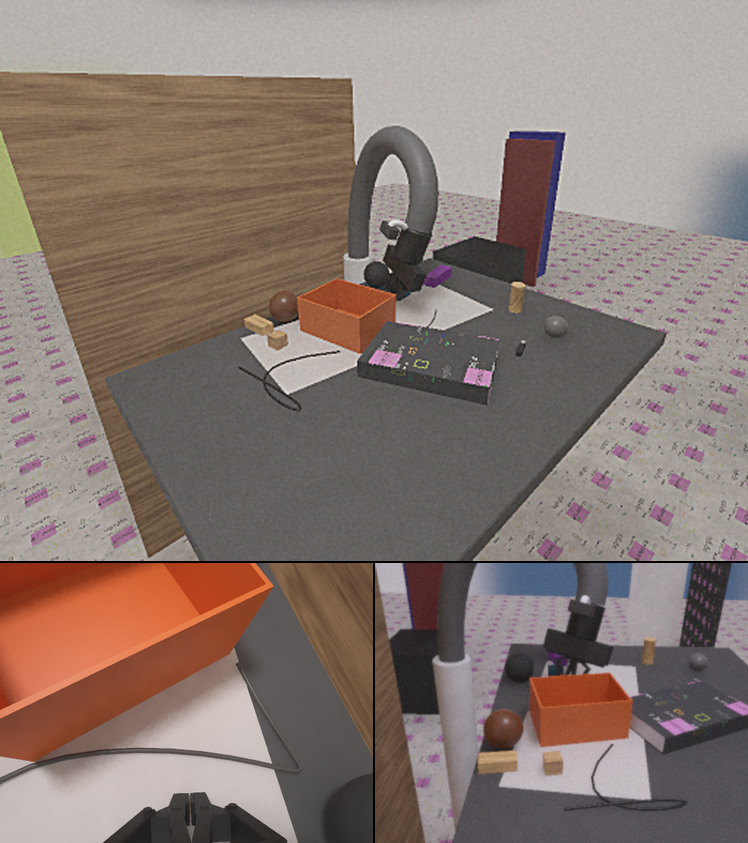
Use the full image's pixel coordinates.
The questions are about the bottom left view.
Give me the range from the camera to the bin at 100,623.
192 millimetres
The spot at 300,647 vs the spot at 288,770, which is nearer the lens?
the spot at 288,770
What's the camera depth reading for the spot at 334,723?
201 millimetres
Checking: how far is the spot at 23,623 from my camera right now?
183 millimetres
